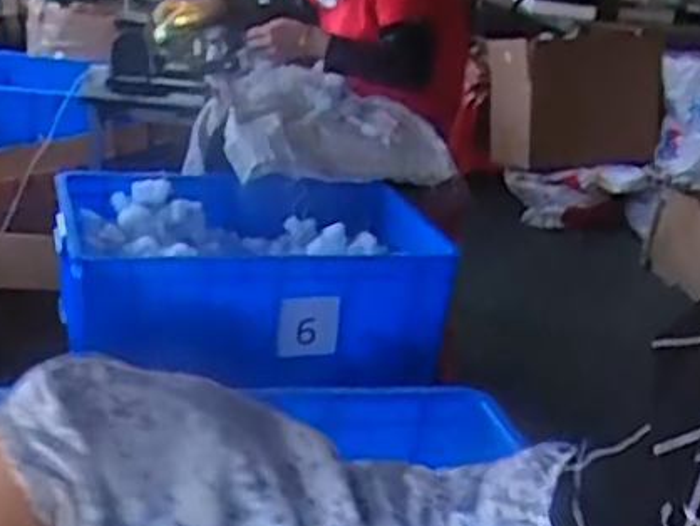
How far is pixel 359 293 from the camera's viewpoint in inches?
60.13

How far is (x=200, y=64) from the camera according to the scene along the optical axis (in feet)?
6.55

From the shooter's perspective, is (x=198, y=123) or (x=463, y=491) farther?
(x=198, y=123)

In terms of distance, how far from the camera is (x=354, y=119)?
1998mm

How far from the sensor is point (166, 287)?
1357 mm

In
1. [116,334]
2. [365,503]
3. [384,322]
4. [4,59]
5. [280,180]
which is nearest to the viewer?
[365,503]

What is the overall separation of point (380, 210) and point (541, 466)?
1.52m

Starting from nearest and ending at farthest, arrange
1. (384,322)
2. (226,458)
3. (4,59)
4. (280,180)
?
(226,458) < (384,322) < (280,180) < (4,59)

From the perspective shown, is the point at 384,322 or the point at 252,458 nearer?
the point at 252,458

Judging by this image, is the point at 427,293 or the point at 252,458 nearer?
the point at 252,458

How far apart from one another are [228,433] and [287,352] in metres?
1.17

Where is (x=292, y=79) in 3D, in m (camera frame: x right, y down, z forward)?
(-0.122, -0.387, 2.021)

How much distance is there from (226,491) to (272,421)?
37 mm

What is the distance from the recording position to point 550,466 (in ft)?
1.17

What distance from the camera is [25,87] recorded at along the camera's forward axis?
2.10 metres

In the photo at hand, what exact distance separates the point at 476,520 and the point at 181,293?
1062 mm

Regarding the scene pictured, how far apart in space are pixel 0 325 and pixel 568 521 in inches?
60.11

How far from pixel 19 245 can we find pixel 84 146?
24.7 centimetres

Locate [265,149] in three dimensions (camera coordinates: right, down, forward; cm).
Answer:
(-16.1, -21.4, 181.4)

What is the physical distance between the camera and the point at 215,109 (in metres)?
1.85

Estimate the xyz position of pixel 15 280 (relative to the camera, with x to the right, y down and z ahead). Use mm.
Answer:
(-686, 36, 1942)

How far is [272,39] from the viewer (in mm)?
1939

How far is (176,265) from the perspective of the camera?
1330mm
